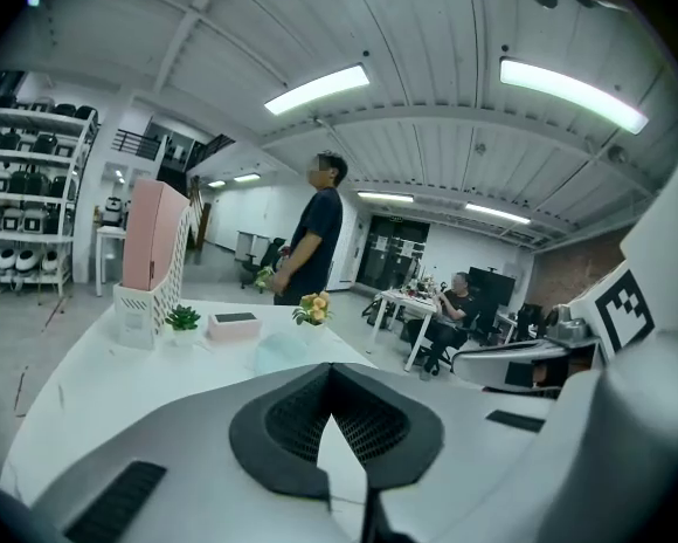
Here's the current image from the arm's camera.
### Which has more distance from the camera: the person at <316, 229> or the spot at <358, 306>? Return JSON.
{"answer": "spot at <358, 306>"}

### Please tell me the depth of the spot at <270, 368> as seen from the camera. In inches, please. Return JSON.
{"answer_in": 11.7}

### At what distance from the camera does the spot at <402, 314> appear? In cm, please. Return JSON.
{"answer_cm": 343.5}

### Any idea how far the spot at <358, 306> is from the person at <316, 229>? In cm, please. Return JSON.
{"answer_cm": 335.0}

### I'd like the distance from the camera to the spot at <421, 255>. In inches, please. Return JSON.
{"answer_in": 176.2}

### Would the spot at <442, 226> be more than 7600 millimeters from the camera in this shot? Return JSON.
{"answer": false}

